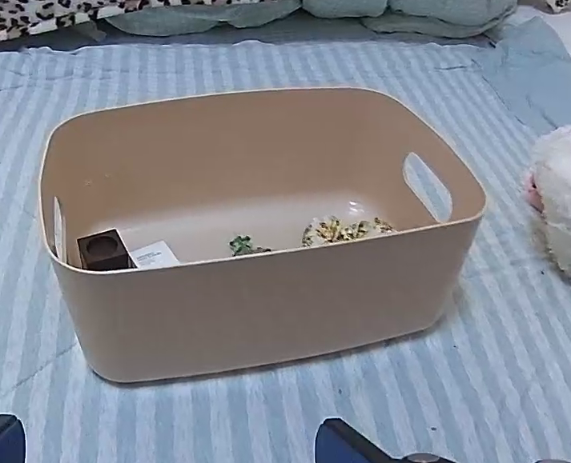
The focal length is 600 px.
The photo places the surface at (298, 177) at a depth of 21.3 inches.
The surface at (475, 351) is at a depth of 17.5 inches.
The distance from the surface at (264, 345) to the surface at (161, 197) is 7.0 inches.
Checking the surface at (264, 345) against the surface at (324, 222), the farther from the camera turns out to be the surface at (324, 222).
